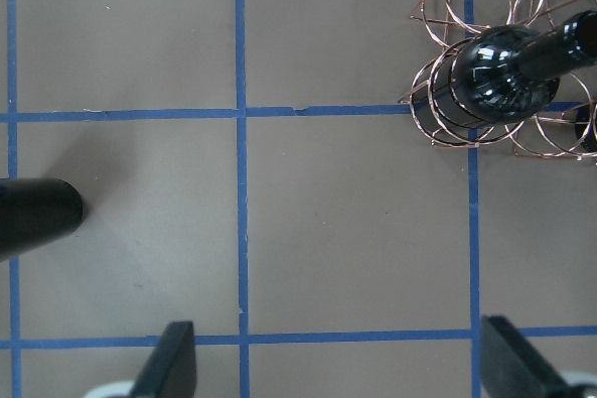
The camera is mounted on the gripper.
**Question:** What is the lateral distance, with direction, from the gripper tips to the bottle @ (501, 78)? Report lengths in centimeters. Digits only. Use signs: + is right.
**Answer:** +12.5

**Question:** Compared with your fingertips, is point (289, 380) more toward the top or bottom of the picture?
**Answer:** bottom

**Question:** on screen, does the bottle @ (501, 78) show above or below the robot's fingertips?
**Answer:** above

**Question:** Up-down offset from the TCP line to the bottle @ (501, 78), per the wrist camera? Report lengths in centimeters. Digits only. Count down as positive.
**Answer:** -9.7

